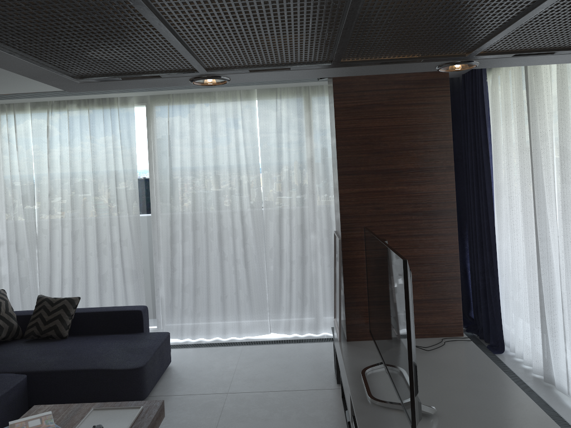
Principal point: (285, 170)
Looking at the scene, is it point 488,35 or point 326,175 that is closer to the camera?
point 488,35

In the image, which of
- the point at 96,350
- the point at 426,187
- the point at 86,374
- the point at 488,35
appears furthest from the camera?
the point at 96,350

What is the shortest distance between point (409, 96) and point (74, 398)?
3281mm

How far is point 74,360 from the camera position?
12.5 ft

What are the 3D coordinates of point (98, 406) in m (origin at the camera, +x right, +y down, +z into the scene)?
(-1.12, 1.42, 2.95)

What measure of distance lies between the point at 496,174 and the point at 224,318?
2.97 metres

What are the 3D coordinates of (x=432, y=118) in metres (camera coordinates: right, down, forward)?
(1.01, -0.35, 3.36)

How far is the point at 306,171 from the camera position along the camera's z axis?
5.08 m

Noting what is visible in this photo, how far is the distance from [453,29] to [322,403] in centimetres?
358

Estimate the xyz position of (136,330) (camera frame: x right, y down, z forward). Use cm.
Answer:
(-136, 147, 450)

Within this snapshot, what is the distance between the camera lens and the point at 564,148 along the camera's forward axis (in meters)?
3.19

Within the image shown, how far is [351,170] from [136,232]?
9.10 feet

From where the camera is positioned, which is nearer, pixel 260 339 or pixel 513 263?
pixel 513 263

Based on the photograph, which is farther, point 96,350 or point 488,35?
point 96,350

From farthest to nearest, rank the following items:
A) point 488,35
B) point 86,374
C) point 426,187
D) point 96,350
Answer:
point 96,350 → point 86,374 → point 426,187 → point 488,35

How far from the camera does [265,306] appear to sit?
5.07m

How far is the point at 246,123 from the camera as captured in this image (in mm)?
5102

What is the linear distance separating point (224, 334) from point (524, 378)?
2.76 metres

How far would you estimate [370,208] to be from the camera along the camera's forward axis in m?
3.37

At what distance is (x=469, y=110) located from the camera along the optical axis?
4.70 metres

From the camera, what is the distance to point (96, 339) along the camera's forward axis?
168 inches

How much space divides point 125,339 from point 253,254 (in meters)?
1.48

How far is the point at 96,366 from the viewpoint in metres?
3.70
